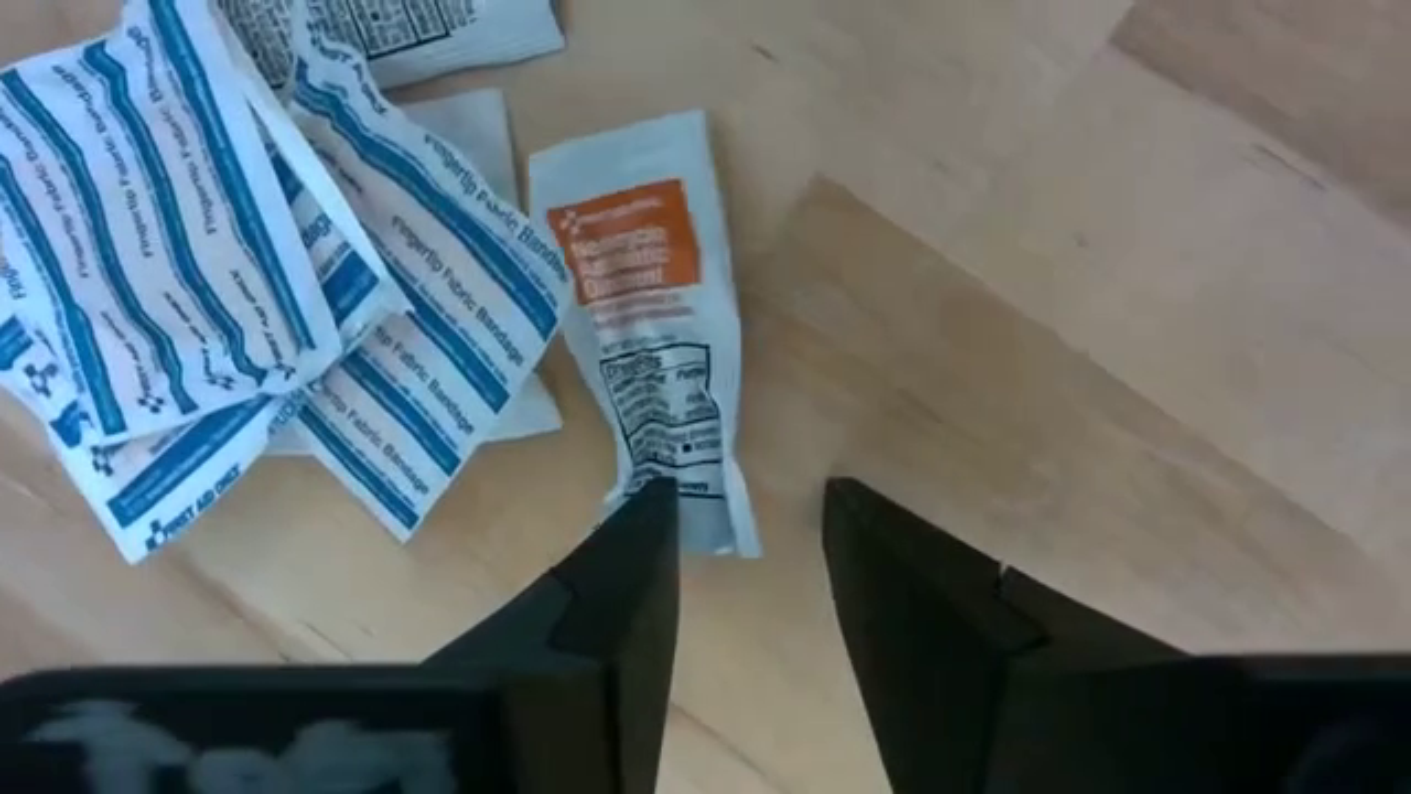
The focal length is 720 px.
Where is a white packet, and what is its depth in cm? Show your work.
Location: (625, 195)
Opposite edges: (613, 130), (690, 551)
Span in the image = sqrt((690 - 613)^2 + (551 - 130)^2) = 428 px
True span ≈ 6.3 cm
Depth = focal length * true span / span in the image = 720 * 6.3 / 428 = 10.6 cm
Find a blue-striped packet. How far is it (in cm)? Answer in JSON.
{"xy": [155, 252], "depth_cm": 11.4}
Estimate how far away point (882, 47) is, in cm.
8.9
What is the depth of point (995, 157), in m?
0.090
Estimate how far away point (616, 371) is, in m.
0.108
